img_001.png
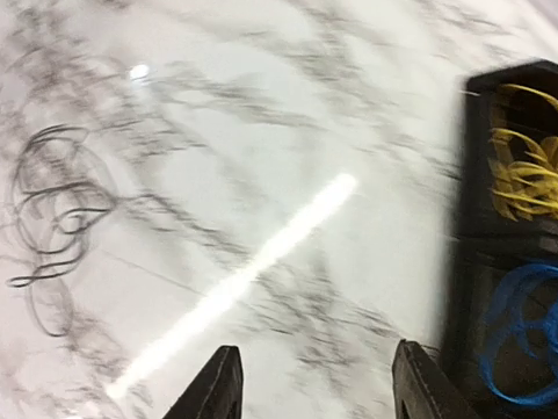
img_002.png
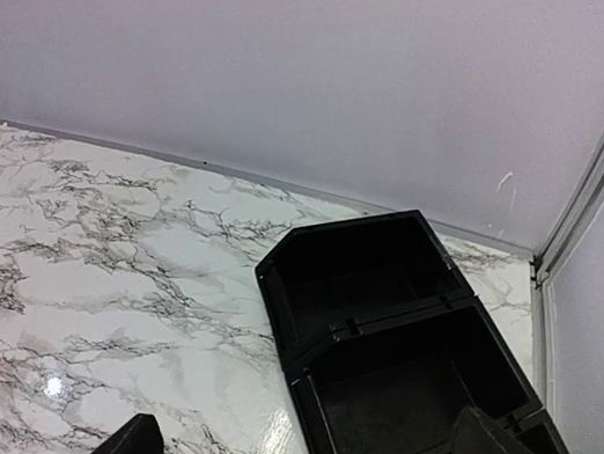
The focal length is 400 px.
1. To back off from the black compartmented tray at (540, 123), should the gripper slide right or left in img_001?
left
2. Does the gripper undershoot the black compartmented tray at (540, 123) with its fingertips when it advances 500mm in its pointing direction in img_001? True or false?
false
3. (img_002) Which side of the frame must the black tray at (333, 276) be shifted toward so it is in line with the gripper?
left
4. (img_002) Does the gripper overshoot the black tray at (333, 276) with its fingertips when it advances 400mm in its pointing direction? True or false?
true
